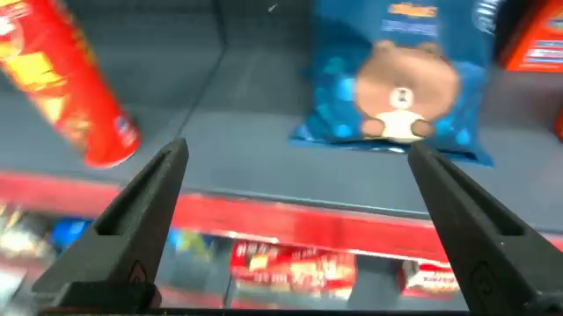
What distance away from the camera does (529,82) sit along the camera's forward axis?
1.245 ft

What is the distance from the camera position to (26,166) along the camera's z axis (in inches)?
12.89

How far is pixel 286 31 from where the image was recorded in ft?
1.439

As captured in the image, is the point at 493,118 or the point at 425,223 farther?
the point at 493,118

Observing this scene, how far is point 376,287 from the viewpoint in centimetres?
61.0

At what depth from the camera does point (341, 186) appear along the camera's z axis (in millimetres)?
285

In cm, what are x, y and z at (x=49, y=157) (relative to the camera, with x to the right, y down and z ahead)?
(-27.0, 0.0, 33.3)

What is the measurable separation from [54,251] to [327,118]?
0.647 m

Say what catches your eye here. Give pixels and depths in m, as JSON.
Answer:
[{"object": "red can", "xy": [66, 83], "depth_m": 0.246}, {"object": "blue bear-print chips bag", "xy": [400, 75], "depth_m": 0.247}]

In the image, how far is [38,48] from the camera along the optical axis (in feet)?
0.723

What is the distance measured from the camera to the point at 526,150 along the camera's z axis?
0.995ft

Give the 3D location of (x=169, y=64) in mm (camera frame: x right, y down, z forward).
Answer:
(-176, -147, 453)

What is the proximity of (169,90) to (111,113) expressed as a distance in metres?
0.128

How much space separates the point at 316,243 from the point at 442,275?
35.9cm

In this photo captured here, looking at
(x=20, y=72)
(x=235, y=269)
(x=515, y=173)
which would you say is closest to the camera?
(x=20, y=72)

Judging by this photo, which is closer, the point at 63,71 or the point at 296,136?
the point at 63,71

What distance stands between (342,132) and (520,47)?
0.292 meters

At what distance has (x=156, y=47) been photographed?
49.0cm
